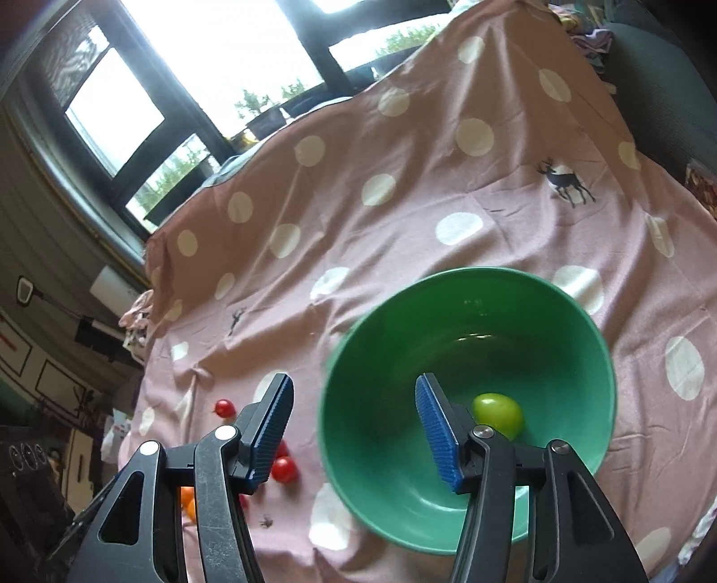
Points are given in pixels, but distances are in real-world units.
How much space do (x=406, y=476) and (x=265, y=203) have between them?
1.803ft

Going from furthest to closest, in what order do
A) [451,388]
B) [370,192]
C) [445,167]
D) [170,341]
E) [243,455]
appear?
[170,341] → [370,192] → [445,167] → [451,388] → [243,455]

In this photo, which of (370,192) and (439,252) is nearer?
(439,252)

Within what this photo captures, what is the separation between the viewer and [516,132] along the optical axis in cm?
32.2

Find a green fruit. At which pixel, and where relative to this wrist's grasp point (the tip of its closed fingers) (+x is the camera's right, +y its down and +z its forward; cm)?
(498, 415), offset (10.1, 4.2, 4.3)

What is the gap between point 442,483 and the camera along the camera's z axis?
0.183m

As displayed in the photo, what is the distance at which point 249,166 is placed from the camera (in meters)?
0.522

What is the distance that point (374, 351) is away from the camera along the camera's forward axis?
23.8cm

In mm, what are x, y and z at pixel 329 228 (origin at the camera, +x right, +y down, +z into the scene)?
(-49, -139, 466)

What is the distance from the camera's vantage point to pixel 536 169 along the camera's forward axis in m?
0.323

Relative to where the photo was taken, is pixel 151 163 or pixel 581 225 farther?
pixel 151 163

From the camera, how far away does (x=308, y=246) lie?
1.531ft

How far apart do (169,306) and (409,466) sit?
2.376ft

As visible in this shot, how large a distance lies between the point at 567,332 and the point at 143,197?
64.94 inches

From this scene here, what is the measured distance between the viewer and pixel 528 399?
0.189 metres

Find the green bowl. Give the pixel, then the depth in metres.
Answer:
[448, 314], 0.235 metres

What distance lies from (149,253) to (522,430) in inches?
33.90

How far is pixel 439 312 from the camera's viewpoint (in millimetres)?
235

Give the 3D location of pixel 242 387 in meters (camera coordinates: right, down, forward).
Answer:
(-0.167, 0.115, 0.367)
